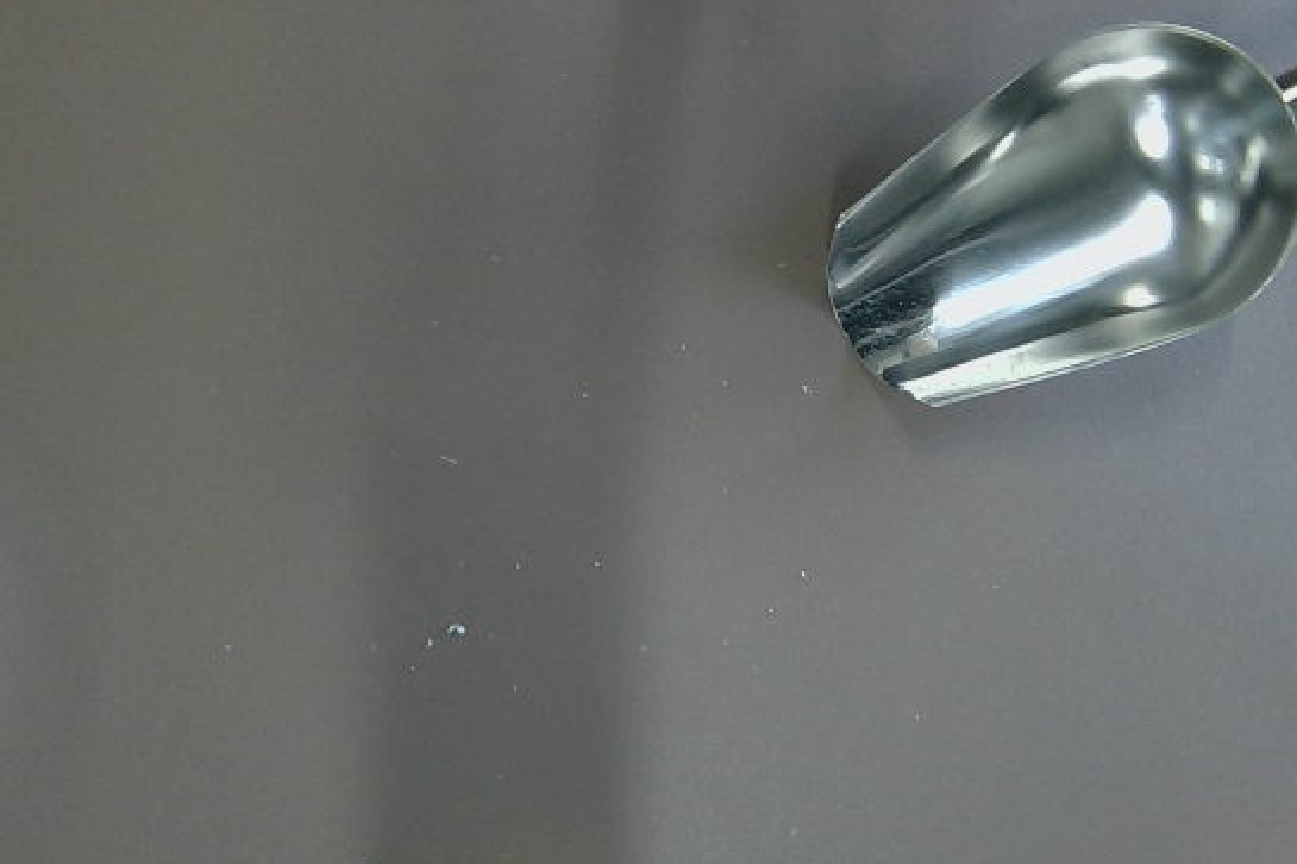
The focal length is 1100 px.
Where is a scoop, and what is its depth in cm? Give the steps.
Location: (1067, 215)
Opposite edges: (1102, 31), (1239, 305)
Size in pixels = sqrt((1239 - 1102)^2 + (305 - 31)^2) = 306 px
True size ≈ 9.6 cm
Distance = focal length * true size / size in pixels = 1100 * 9.6 / 306 = 34.5 cm
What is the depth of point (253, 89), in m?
0.382
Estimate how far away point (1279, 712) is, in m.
0.370
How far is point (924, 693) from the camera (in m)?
0.372
